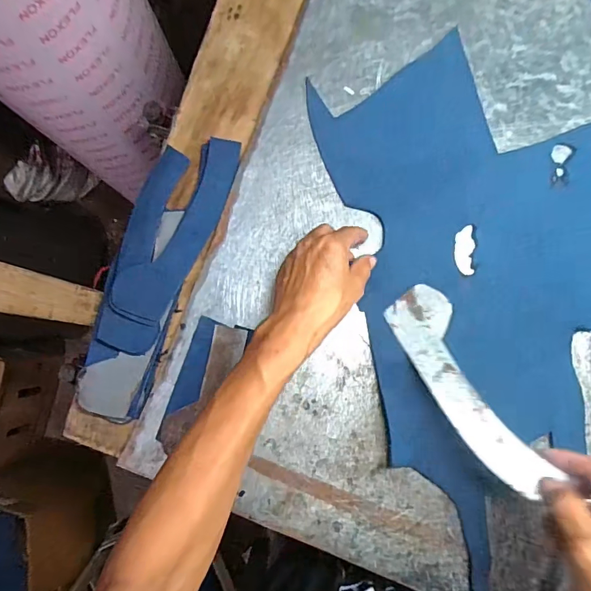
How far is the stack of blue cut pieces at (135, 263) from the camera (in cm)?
45.3
